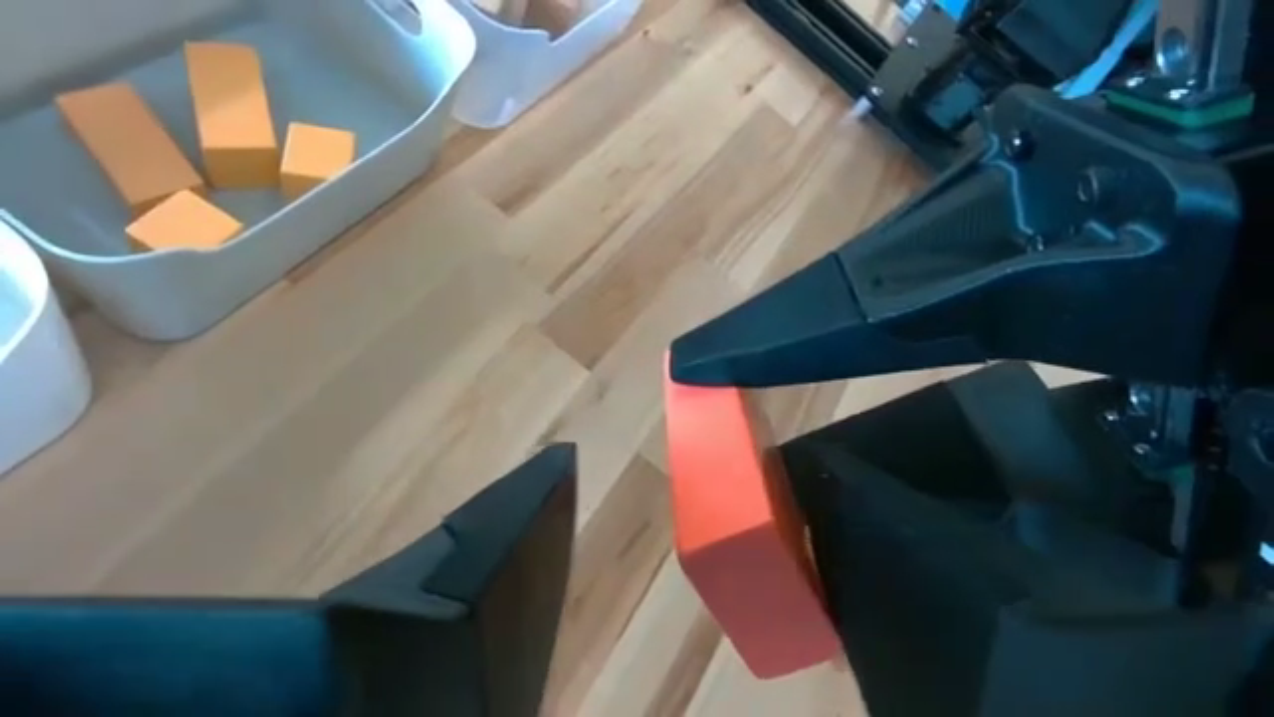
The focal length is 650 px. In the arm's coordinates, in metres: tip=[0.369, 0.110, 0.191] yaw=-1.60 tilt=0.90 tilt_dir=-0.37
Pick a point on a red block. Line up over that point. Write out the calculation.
Red block: pixel (741, 522)
Spot straight below the gripper: (701, 477)
Error right in the image ~ -0.003 m
Error up in the image ~ -0.012 m
Image right, in the arm's axes = (cos(yaw), sin(yaw)) = (cos(-1.60), sin(-1.60)) = (-0.029, -1.000)
Image up, in the arm's axes = (-sin(yaw), cos(yaw)) = (1.000, -0.029)
Move = error right * image right + error up * image up = -0.003 * (-0.029, -1.000) + (-0.012) * (1.000, -0.029) = (-0.012, 0.003) m
Target = tip + move = (0.369, 0.110) + (-0.012, 0.003) = (0.357, 0.113) m
Distance to move = sqrt((-0.012)**2 + 0.003**2) = 0.012 m
Lined up to begin with (within 0.02 m)? 0.012 < 0.02, so yes
